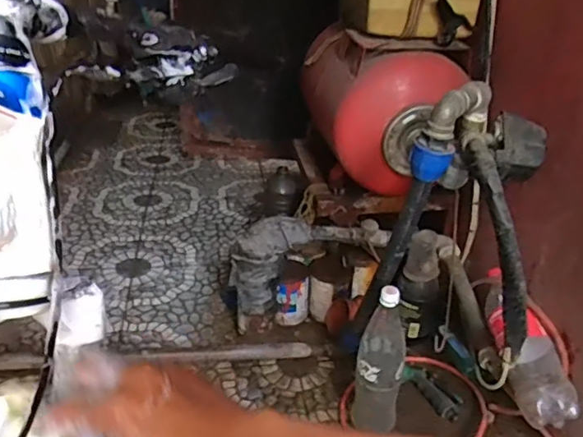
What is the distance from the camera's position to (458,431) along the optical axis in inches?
42.56

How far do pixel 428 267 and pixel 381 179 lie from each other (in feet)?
0.716

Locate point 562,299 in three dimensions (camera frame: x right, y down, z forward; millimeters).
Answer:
(440, 132, 907)

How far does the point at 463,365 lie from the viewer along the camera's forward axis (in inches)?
47.50

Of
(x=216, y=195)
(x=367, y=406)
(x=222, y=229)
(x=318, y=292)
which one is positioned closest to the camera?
(x=367, y=406)

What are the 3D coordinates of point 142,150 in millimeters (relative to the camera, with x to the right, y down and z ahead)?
(-605, -275, 2290)

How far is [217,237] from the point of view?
5.499ft

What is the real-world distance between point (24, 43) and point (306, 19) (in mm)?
1606

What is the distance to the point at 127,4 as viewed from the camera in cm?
269.9

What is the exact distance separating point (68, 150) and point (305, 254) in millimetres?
1178

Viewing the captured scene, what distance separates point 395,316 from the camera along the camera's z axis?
3.148 ft

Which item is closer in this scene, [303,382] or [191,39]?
[191,39]

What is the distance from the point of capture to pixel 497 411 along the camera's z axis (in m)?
1.093

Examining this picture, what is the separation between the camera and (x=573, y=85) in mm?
898

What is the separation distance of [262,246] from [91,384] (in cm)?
79.2

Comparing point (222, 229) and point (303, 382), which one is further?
point (222, 229)

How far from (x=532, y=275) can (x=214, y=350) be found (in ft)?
2.170

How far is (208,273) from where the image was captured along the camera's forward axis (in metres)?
1.516

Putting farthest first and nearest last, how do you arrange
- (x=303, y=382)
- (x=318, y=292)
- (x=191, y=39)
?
(x=318, y=292)
(x=303, y=382)
(x=191, y=39)

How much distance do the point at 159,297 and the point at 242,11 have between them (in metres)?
1.027

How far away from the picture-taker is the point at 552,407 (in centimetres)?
88.1

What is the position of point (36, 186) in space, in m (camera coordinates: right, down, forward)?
(-0.159, -0.020, 0.351)

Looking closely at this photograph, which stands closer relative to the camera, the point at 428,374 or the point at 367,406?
the point at 367,406
